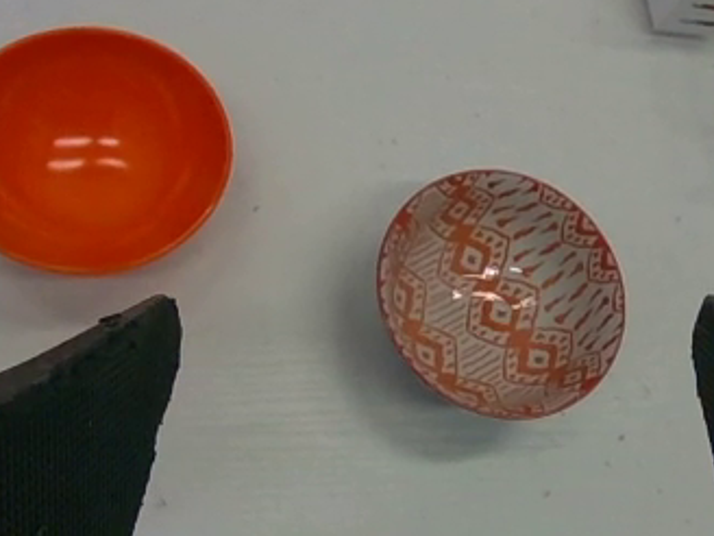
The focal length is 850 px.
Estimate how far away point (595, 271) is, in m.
0.409
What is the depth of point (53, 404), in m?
0.110
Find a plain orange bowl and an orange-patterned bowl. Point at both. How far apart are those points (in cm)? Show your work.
Plain orange bowl: pixel (83, 138), depth: about 37.4 cm
Orange-patterned bowl: pixel (499, 284), depth: about 42.7 cm
Offset in the image plane: about 19.8 cm
Depth offset = 42.7 - 37.4 = 5.3 cm
Distance = sqrt(offset in the image plane^2 + depth offset^2) = sqrt(19.8^2 + 5.3^2) = 20.5 cm
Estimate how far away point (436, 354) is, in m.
0.401
